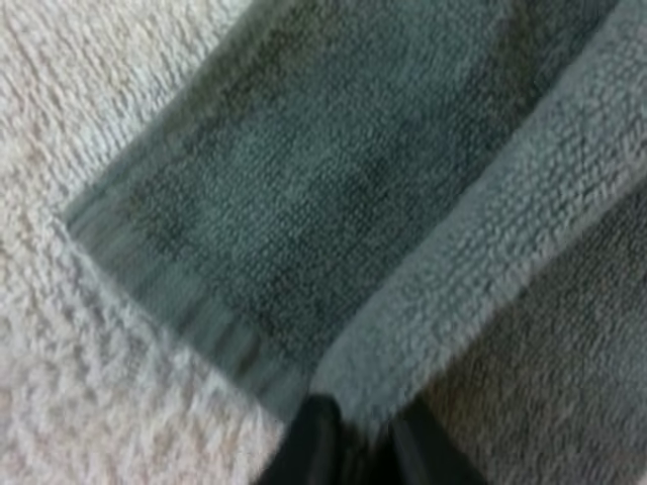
Measured from the camera, the surface at (1, 282) is 4.6 inches away.
In this image, the depth of the surface at (2, 200) is roughly 4.5 inches.
The straight-line distance between the surface at (1, 282) and the surface at (2, 200) is 0.6 inches.
